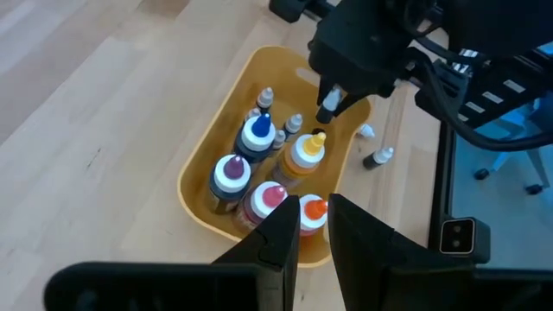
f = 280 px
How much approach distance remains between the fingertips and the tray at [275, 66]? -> In the gripper's forward direction, the gap from the tips to the tray at [275, 66] measures 0.237 m.
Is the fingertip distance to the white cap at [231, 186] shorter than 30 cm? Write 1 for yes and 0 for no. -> 1
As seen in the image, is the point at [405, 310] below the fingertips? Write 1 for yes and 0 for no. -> 1.
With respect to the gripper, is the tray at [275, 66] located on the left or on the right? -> Relative to the gripper, the tray at [275, 66] is on the left.
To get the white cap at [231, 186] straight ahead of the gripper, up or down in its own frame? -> To aim directly at the white cap at [231, 186], the end effector must shift, in its own frame, down.
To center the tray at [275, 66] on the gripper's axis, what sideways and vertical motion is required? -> To center the tray at [275, 66] on the tool axis, the gripper moves 0.015 m left and 0.046 m up.
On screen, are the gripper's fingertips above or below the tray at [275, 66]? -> In the photo, the gripper's fingertips are below the tray at [275, 66].
